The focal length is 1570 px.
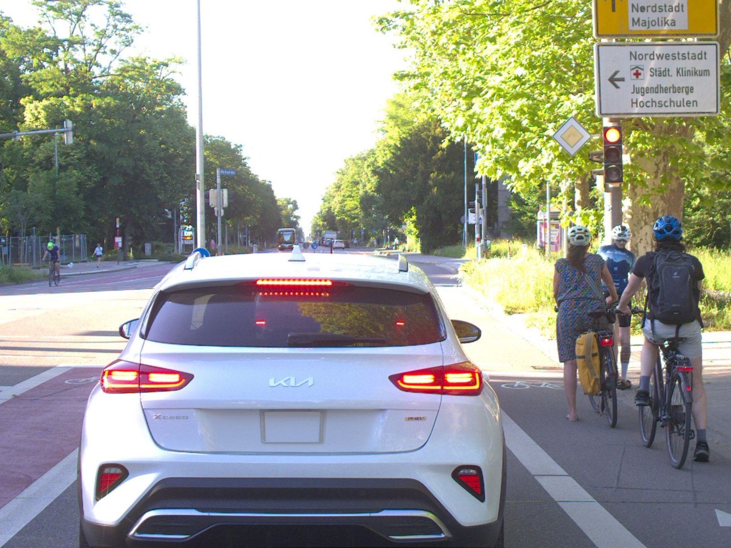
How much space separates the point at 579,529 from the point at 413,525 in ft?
9.28

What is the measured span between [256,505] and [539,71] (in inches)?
726

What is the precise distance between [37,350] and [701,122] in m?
11.3

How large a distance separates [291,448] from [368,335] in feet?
1.86

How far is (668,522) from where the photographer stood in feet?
28.9

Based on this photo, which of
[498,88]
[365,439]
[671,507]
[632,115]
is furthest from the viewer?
[498,88]

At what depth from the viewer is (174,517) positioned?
239 inches

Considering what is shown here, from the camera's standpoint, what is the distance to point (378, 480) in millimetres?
6042

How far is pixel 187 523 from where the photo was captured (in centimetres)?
604

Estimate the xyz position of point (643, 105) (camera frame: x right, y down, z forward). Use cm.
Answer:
(394, -237, 2213)

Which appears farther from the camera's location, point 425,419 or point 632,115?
point 632,115

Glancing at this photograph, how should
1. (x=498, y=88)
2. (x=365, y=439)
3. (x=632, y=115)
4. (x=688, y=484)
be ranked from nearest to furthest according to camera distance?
(x=365, y=439) → (x=688, y=484) → (x=632, y=115) → (x=498, y=88)

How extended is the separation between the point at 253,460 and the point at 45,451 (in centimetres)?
580

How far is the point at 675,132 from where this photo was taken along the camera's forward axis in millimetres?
25622

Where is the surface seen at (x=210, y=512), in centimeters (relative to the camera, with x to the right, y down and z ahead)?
(-60, 91, 605)

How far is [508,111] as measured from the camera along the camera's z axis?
23.6m

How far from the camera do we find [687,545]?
8246 millimetres

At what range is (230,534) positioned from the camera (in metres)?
6.08

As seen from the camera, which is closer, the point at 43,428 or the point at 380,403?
the point at 380,403

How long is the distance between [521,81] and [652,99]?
2.80 meters

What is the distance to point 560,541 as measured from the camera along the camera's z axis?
27.1 ft

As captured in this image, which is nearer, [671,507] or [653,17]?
[671,507]

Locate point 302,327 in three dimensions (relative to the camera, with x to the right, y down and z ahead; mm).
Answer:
(-251, 211, 6251)
